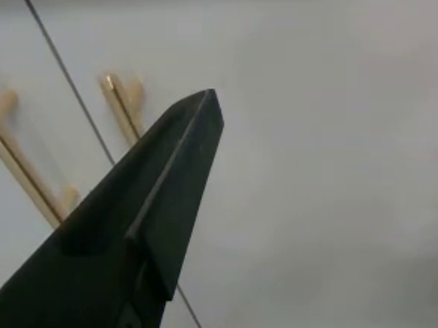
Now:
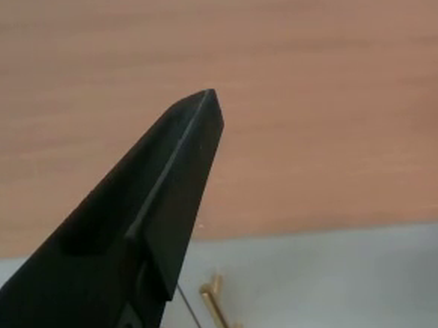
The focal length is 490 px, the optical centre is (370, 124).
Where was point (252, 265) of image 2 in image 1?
[169, 1]
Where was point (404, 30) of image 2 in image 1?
out of view
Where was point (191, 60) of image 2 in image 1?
out of view
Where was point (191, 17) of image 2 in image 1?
out of view
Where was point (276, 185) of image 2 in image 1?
out of view
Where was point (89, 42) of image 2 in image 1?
out of view
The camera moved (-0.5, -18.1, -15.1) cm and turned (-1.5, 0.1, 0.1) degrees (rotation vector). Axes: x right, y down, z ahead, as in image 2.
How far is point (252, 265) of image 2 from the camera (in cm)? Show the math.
Match in image 1: (169, 1)
Lens distortion: small
Corrected for the turn = (169, 1) rotated by (1.5, -0.1, -0.1) degrees = (166, -12)
Disparity in y = -12 − 265 = -277 px
Pixels from centre = -12 − 124 = -136 px
Depth = (focal length × move down − pixels from centre × move ahead) ÷ disparity = (490 × (-18.1) − (-136) × (-15.1)) ÷ (-277) = (-8869 − 2053.6) ÷ (-277) = -10922.6 ÷ (-277) = 39.4 cm
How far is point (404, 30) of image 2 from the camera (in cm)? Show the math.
Match in image 1: out of view, so can't triangulate
Estimated depth ≈ 57.6 cm
